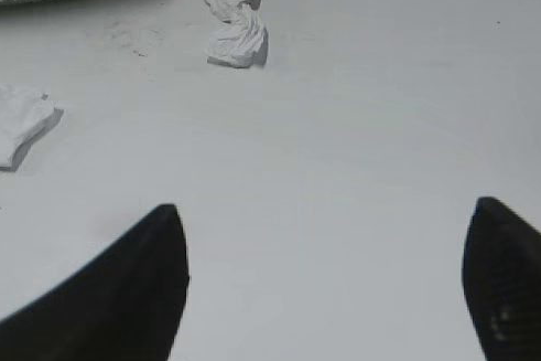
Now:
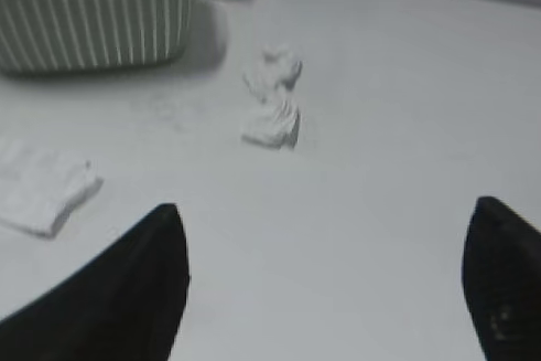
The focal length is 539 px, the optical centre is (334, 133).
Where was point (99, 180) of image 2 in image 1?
[58, 111]
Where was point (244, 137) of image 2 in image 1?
[209, 59]
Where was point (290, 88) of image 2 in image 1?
[255, 7]
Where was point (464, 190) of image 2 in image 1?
[441, 98]
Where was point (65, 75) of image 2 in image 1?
[11, 7]
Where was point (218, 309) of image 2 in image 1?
[195, 230]
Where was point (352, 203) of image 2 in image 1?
[326, 118]
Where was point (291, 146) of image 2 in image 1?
[260, 65]
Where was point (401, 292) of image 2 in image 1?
[382, 199]
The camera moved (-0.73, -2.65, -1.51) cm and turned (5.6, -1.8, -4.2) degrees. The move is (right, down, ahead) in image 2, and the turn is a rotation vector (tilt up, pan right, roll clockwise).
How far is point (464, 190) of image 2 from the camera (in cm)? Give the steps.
In image 1: (441, 98)
Lens distortion: small
With the camera's turn undone = (441, 98) rotated by (-5.6, 1.8, 4.2) degrees = (459, 159)
Parallax in y = 159 - 190 = -31 px
Pixels from centre = 159 - 133 = 26 px
Depth = (focal length · move down - pixels from centre · move ahead) / parallax = (539 · (-2.65) - 26 · (-1.51)) / (-31) = (-1428.35 - (-39.26)) / (-31) = -1389.09 / (-31) = 44.8 cm
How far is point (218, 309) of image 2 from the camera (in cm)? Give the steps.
In image 1: (195, 230)
Lens distortion: small
With the camera's turn undone = (195, 230) rotated by (-5.6, 1.8, 4.2) degrees = (201, 274)
Parallax in y = 274 - 309 = -35 px
Pixels from centre = 274 - 133 = 141 px
Depth = (focal length · move down - pixels from centre · move ahead) / parallax = (539 · (-2.65) - 141 · (-1.51)) / (-35) = (-1428.35 - (-212.91)) / (-35) = -1215.44 / (-35) = 34.7 cm
